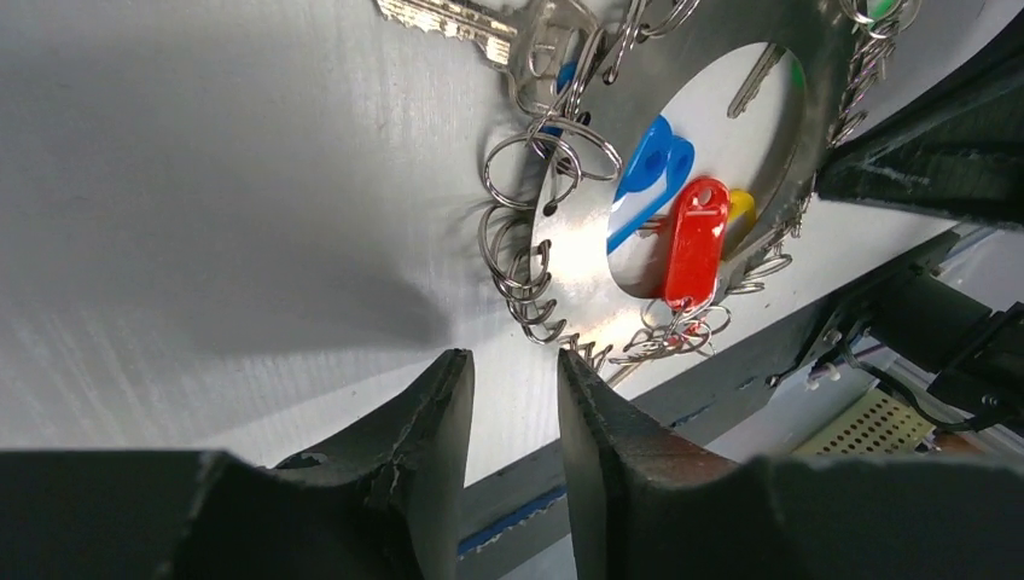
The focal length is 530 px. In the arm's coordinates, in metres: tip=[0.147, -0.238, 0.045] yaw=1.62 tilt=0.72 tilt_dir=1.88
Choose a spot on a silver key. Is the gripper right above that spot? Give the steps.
Silver key: pixel (773, 53)
Spot straight below the gripper: (481, 331)
Error right in the image ≈ 0.106 m
Error up in the image ≈ 0.064 m
Image right, in the arm's axes = (cos(yaw), sin(yaw)) = (cos(1.62), sin(1.62)) = (-0.049, 0.999)
Image up, in the arm's axes = (-sin(yaw), cos(yaw)) = (-0.999, -0.049)
Move = error right · image right + error up · image up = 0.106 · (-0.049, 0.999) + 0.064 · (-0.999, -0.049) = (-0.069, 0.103) m
Goal = tip + move = (0.147, -0.238) + (-0.069, 0.103) = (0.078, -0.135) m
Distance to move = √((-0.069)² + 0.103²) = 0.124 m
Lined up (within 0.02 m)? 0.124 ≥ 0.02, so no
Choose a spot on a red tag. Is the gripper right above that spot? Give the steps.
Red tag: pixel (702, 204)
Spot straight below the gripper: (481, 331)
Error right in the image ≈ 0.085 m
Error up in the image ≈ 0.018 m
Image right, in the arm's axes = (cos(yaw), sin(yaw)) = (cos(1.62), sin(1.62)) = (-0.049, 0.999)
Image up, in the arm's axes = (-sin(yaw), cos(yaw)) = (-0.999, -0.049)
Move = error right · image right + error up · image up = 0.085 · (-0.049, 0.999) + 0.018 · (-0.999, -0.049) = (-0.022, 0.084) m
Goal = tip + move = (0.147, -0.238) + (-0.022, 0.084) = (0.125, -0.154) m
Distance to move = √((-0.022)² + 0.084²) = 0.087 m
Lined up (within 0.02 m)? 0.087 ≥ 0.02, so no
